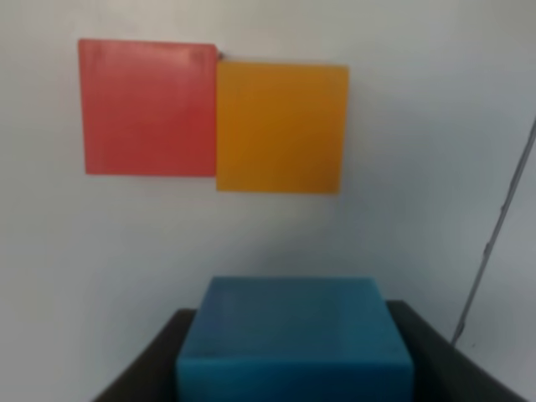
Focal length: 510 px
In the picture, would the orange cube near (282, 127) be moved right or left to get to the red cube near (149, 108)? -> left
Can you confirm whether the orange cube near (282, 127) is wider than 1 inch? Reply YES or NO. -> YES
